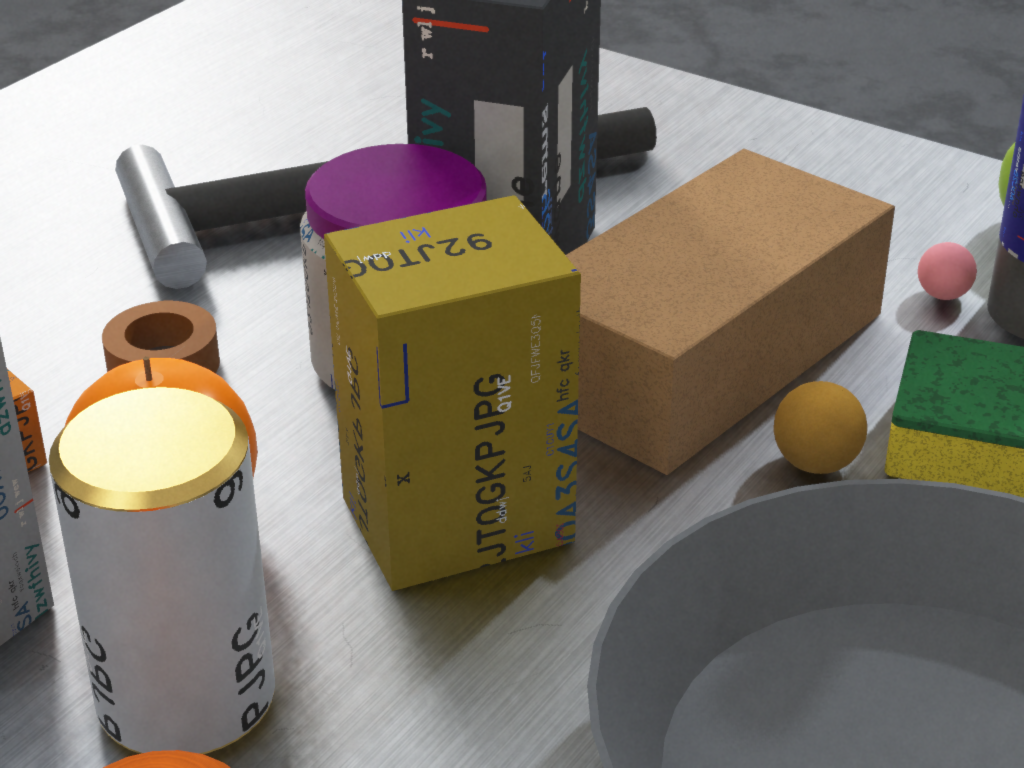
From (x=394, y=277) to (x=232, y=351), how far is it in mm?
216

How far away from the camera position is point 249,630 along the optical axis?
633mm

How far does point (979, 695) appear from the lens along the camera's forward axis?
2.191 ft

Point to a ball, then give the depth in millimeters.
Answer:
(820,427), 758 millimeters

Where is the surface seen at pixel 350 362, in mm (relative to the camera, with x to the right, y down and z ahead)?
(-63, -8, 700)

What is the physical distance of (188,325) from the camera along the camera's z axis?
0.853 m

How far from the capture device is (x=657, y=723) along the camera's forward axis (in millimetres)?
649

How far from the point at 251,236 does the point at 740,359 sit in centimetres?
29.3

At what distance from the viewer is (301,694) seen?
2.215ft

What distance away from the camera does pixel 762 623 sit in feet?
2.289

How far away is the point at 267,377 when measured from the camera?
84.4cm

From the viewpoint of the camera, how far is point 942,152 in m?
1.024

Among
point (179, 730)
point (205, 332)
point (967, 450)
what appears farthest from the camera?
point (205, 332)

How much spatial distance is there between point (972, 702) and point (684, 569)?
0.116 meters

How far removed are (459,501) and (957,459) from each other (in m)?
0.216

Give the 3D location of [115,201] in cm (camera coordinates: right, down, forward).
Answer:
(-21.5, -9.9, 98.1)

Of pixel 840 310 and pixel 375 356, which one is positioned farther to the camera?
pixel 840 310

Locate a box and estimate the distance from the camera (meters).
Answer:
(720, 302), 0.781 meters

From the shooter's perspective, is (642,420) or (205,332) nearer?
(642,420)
